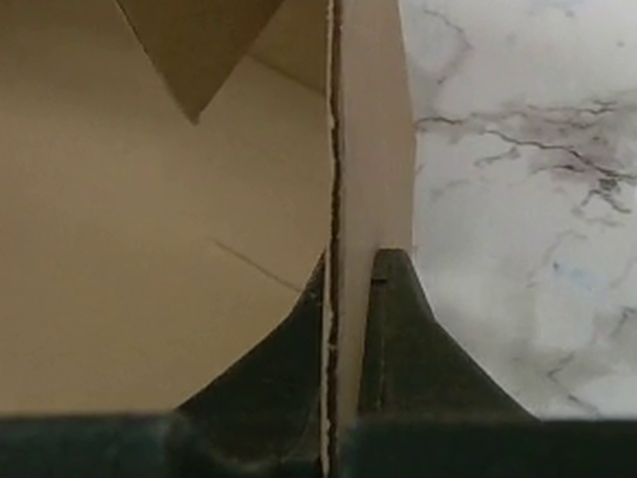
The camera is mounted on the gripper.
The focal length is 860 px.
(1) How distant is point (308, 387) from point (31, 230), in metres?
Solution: Straight line: 0.254 m.
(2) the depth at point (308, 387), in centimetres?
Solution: That's 8.9 cm.
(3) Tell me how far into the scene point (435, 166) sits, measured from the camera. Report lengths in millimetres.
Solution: Its depth is about 304 mm.
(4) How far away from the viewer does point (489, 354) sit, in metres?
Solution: Roughly 0.293 m.
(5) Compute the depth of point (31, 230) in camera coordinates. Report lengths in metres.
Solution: I'd say 0.321 m.
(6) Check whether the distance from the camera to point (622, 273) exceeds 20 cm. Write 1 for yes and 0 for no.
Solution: 1
